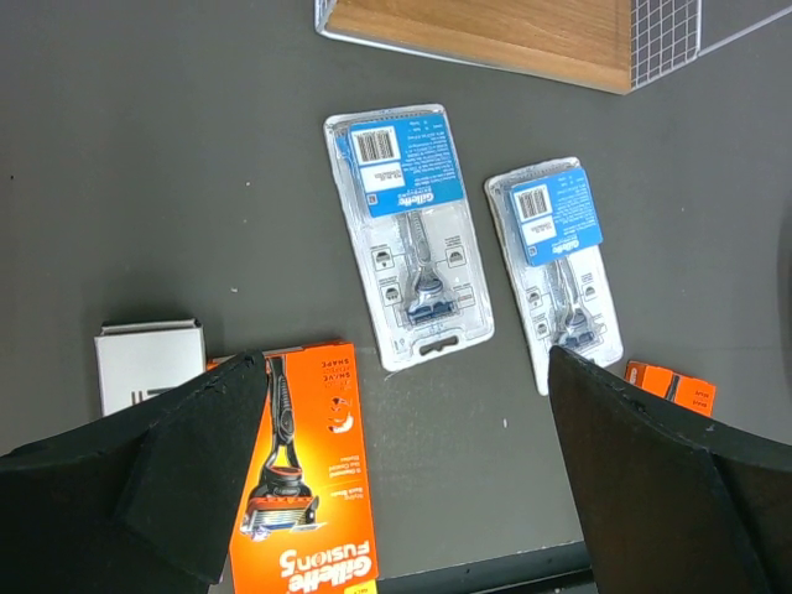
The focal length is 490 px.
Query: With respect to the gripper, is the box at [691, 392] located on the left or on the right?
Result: right
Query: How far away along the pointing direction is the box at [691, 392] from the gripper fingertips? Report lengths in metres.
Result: 0.153 m
